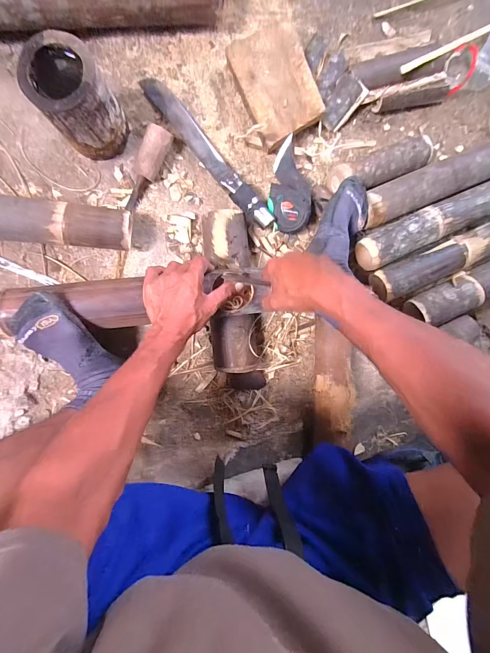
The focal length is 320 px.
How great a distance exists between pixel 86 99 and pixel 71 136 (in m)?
0.079

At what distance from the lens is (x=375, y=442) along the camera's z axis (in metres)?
0.661

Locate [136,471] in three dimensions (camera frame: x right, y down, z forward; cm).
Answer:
(-20.5, 27.4, 60.4)

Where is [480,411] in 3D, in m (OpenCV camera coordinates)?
(0.186, 0.067, 0.253)

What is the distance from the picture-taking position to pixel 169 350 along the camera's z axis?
417 millimetres

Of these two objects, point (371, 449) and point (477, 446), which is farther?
point (371, 449)

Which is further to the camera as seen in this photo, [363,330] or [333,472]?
[333,472]

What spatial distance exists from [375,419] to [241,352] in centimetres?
32.0

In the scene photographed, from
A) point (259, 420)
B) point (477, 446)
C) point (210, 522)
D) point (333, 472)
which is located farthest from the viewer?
point (259, 420)

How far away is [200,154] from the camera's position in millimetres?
551

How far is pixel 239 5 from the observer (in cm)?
55.5

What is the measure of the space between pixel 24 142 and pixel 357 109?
0.582 metres

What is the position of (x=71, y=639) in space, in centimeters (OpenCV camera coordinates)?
(-10.9, 19.7, 20.2)

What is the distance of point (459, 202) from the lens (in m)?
0.588

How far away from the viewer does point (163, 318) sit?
447mm

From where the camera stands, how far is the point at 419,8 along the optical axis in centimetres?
61.4

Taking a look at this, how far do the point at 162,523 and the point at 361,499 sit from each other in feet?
0.826

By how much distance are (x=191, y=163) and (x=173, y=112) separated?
0.272 ft

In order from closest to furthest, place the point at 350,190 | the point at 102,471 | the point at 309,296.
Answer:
the point at 102,471 → the point at 309,296 → the point at 350,190

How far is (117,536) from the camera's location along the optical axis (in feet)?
1.174

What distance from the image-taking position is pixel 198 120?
570 millimetres

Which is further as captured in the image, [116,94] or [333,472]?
[116,94]

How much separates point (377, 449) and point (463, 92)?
73.7 cm
